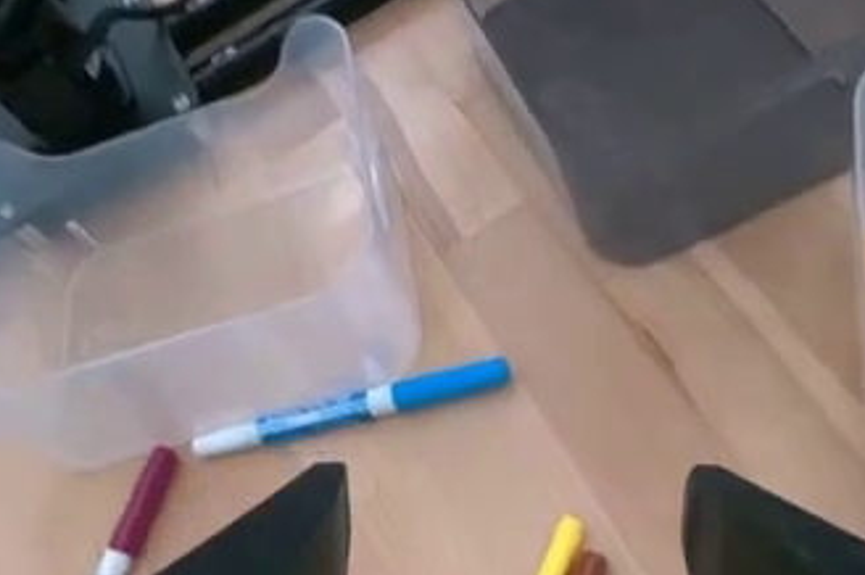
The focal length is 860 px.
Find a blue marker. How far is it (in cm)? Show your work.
Pixel: (433, 389)
Edges: (193, 449), (510, 369)
Span in the image = sqrt((510 - 193)**2 + (449 - 369)**2) = 327 px
Physical span ~ 13.8 cm
Distance = focal length * physical span / span in the image = 860 * 13.8 / 327 = 36.3 cm
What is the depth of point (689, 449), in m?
0.31
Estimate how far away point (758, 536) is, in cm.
8.7
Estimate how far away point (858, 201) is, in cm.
31.0
